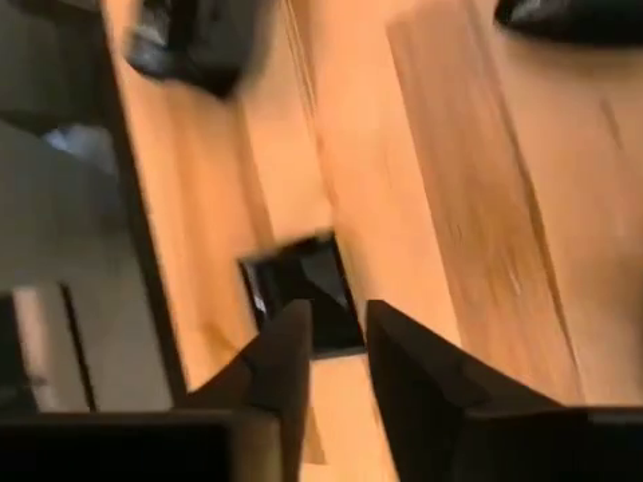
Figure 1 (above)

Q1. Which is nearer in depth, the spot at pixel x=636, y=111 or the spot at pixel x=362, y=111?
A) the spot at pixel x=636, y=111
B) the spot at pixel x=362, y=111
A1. A) the spot at pixel x=636, y=111

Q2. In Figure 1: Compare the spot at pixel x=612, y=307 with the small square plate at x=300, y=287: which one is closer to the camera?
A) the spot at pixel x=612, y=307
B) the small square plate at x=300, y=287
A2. A) the spot at pixel x=612, y=307

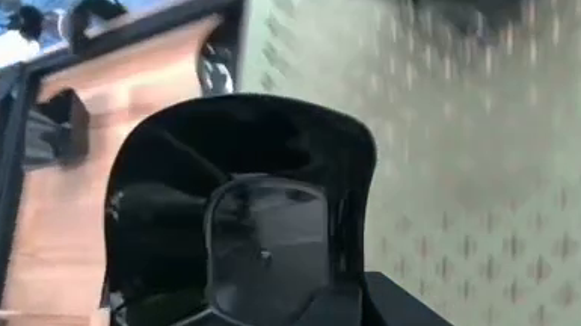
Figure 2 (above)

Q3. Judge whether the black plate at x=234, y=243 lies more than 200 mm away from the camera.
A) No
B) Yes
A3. A) No

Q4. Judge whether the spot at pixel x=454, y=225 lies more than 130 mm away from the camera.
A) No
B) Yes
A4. B) Yes

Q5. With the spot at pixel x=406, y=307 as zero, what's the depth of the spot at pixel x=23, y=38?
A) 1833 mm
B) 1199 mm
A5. A) 1833 mm

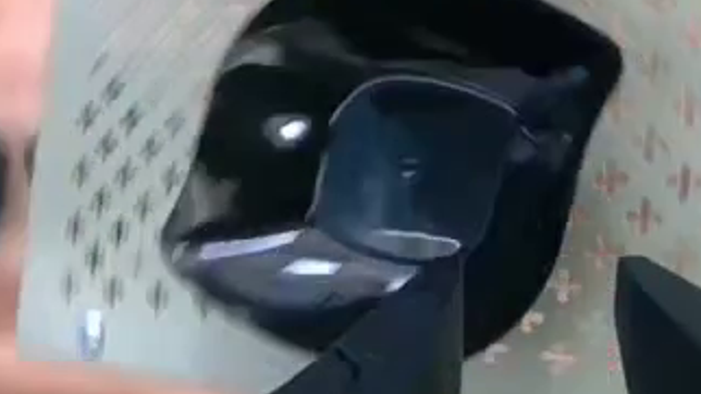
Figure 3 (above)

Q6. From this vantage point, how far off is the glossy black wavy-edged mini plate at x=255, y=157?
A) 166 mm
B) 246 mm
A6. A) 166 mm

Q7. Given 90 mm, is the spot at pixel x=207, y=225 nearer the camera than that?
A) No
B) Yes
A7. A) No

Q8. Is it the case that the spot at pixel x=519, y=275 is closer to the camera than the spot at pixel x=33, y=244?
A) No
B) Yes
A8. B) Yes

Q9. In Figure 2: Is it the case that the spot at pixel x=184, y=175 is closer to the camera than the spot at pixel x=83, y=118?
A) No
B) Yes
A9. B) Yes

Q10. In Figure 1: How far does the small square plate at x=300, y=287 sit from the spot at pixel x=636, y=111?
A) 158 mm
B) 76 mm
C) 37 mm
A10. A) 158 mm

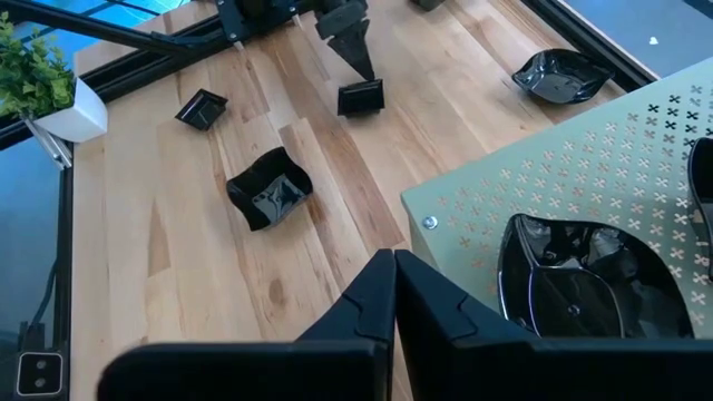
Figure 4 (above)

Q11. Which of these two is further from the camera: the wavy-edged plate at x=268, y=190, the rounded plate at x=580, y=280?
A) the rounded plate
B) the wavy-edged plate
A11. B) the wavy-edged plate

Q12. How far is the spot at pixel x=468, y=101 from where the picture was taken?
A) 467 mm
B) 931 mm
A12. A) 467 mm

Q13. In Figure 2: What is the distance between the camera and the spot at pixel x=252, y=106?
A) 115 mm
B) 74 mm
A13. A) 115 mm

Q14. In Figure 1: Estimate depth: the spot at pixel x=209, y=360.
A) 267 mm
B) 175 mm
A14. A) 267 mm

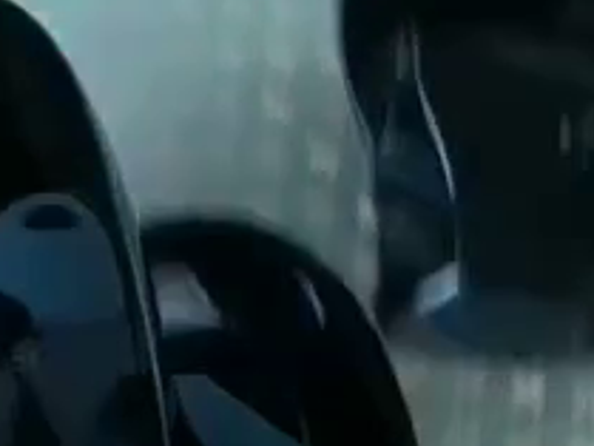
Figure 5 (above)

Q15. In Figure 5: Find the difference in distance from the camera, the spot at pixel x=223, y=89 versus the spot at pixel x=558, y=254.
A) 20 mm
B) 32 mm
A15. B) 32 mm

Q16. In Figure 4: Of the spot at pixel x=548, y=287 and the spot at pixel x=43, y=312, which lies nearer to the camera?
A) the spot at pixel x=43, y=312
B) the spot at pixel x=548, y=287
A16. B) the spot at pixel x=548, y=287

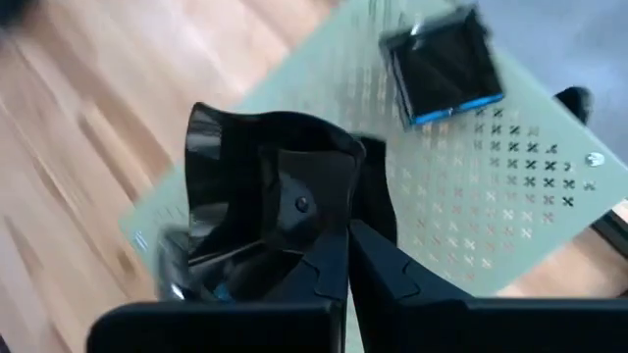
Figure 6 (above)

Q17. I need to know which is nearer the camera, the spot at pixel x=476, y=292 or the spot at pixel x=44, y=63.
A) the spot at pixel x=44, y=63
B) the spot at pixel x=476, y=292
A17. B) the spot at pixel x=476, y=292

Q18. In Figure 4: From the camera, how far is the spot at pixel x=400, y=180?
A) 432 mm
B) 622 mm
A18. A) 432 mm

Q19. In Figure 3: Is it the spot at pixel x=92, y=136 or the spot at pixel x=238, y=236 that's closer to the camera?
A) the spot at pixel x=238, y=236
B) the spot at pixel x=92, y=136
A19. A) the spot at pixel x=238, y=236

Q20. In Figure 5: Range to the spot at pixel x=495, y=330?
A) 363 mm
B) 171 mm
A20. B) 171 mm

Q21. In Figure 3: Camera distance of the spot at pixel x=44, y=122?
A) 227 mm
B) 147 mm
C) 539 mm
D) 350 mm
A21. A) 227 mm

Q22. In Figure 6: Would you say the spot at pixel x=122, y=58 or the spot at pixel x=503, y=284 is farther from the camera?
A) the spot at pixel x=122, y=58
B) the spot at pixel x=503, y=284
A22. A) the spot at pixel x=122, y=58

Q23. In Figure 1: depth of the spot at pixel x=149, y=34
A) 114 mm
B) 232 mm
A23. B) 232 mm

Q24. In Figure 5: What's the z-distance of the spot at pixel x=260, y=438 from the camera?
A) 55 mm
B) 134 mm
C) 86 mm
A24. C) 86 mm

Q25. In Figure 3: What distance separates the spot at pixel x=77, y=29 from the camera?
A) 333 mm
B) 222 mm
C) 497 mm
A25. B) 222 mm

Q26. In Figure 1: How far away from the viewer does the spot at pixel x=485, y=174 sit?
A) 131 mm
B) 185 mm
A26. B) 185 mm

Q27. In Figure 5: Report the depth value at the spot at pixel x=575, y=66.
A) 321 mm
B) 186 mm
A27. B) 186 mm

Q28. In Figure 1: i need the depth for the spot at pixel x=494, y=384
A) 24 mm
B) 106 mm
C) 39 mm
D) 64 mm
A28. D) 64 mm

